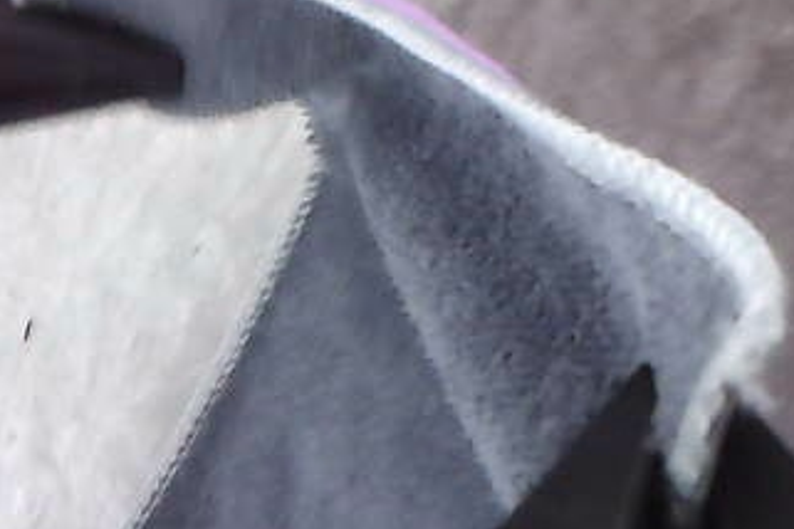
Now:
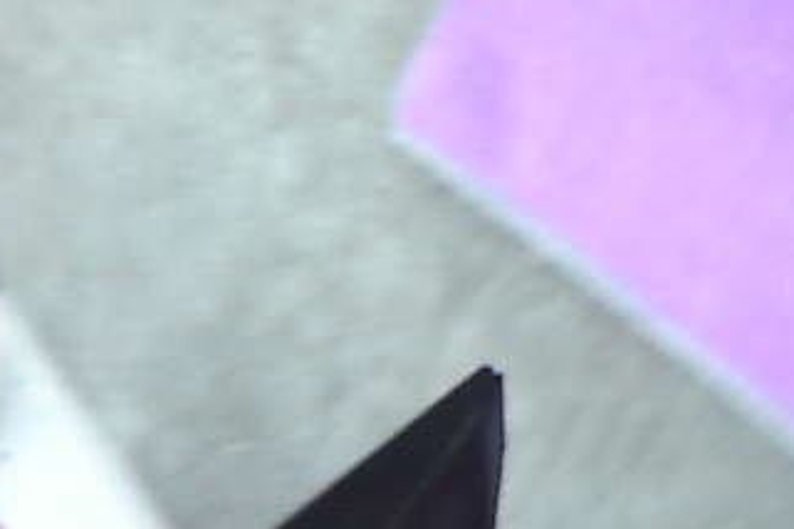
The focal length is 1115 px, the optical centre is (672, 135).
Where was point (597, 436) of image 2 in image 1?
out of view
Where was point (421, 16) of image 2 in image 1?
[150, 450]
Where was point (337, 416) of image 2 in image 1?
out of view
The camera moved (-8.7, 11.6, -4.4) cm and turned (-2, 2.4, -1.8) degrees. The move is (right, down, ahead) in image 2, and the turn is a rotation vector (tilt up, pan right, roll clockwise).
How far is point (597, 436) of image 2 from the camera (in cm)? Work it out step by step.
Match in image 1: out of view, so can't triangulate
Depth ≈ 28.7 cm
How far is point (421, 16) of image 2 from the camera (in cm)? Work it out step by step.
Match in image 1: (150, 450)
Lens distortion: small
Corrected for the turn = (150, 450) rotated by (2, -2.4, 1.8) degrees = (88, 397)
Shift in y = 397 − 16 = 381 px
Pixels from centre = 397 − 135 = 262 px
Depth = (focal length × move down − pixels from centre × move ahead) / shift = (1115 × 11.6 − 262 × (-4.4)) / 381 = (12934 − (-1152.8)) / 381 = 14086.8 / 381 = 37.0 cm
